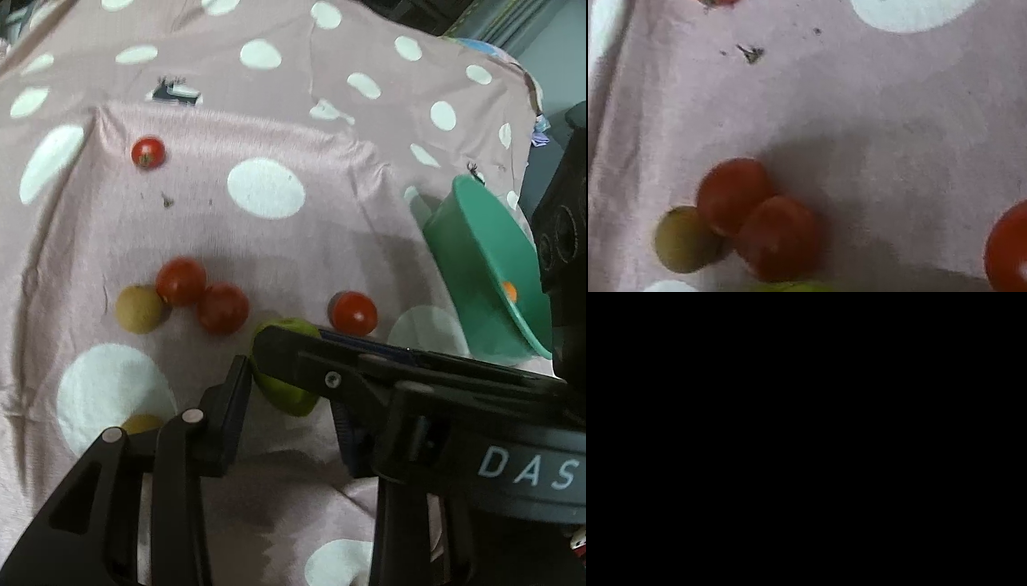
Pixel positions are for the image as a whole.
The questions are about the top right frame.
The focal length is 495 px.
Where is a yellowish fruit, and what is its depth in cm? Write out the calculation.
Pixel: (683, 240)
Edges: (661, 218), (707, 266)
Span in pixels = √((707 - 661)² + (266 - 218)²) = 66 px
Real span ≈ 2.5 cm
Distance from the camera = focal length × real span / span in pixels = 495 × 2.5 / 66 = 18.8 cm
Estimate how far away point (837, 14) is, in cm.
19.3
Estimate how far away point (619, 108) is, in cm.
23.4
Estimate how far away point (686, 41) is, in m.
0.24
